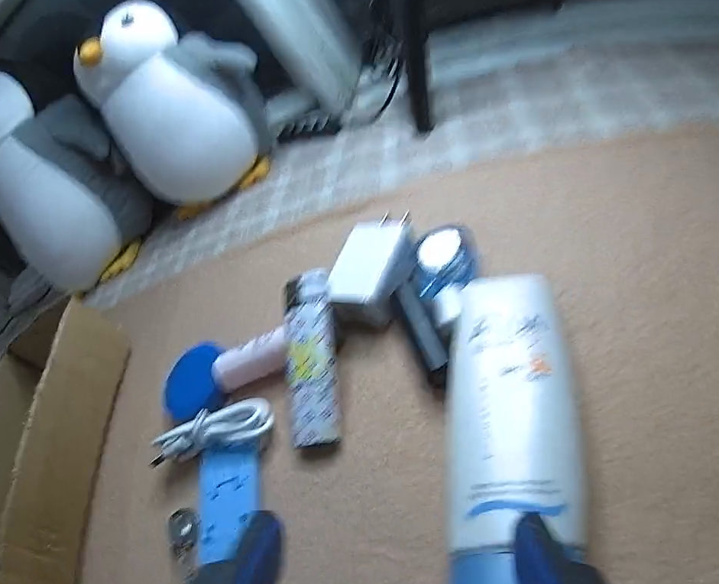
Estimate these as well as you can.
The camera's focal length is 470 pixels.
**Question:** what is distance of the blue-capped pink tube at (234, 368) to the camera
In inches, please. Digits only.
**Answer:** 9.6

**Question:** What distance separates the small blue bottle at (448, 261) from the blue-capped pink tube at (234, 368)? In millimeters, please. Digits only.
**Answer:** 123

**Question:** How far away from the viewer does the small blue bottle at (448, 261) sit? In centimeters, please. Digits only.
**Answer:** 21.9

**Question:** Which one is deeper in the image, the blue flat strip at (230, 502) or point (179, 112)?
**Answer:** point (179, 112)

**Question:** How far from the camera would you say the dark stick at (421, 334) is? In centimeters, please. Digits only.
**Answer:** 20.2

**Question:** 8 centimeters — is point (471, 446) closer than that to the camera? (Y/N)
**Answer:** N

